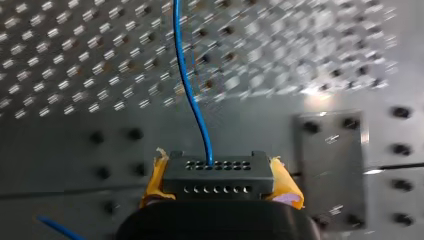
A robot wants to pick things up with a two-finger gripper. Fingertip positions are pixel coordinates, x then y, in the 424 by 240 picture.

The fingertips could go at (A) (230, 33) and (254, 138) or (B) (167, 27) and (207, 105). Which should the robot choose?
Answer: B

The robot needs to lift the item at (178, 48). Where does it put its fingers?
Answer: [[171, 18], [192, 114]]

